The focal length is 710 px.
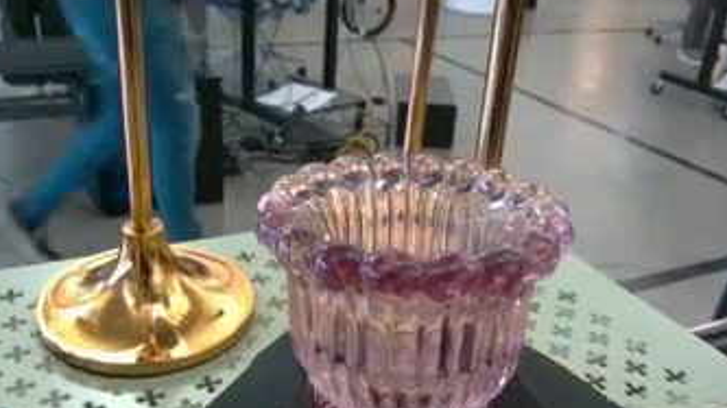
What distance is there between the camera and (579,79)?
4469 millimetres

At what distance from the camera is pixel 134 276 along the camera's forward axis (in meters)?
0.209

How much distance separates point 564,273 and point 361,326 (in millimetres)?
198

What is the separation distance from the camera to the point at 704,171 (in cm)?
321.7

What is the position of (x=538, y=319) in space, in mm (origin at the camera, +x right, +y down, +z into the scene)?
(57, 38, 233)

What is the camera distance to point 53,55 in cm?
242.6

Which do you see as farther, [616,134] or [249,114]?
[616,134]

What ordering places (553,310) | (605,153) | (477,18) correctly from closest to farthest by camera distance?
(553,310) → (605,153) → (477,18)

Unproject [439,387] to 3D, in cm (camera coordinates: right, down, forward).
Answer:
(0.9, 2.1, 8.1)

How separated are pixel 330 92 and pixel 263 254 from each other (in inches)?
126.15

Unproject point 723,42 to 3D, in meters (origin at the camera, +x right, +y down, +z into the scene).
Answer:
(2.061, -0.921, 4.182)

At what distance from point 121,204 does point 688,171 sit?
2420 mm

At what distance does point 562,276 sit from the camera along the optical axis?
260 millimetres

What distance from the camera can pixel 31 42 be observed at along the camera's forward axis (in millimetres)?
2435

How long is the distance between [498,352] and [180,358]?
0.442ft

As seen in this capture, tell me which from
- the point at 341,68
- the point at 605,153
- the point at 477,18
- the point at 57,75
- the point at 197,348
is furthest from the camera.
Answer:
the point at 477,18

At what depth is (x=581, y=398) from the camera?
8.2 cm

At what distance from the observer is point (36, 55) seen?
242.7cm

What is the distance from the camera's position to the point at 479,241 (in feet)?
0.320

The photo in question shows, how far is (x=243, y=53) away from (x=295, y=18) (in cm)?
74.9

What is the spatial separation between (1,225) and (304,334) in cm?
253.4

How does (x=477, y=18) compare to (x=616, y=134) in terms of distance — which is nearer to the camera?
(x=616, y=134)

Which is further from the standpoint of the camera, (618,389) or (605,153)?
(605,153)
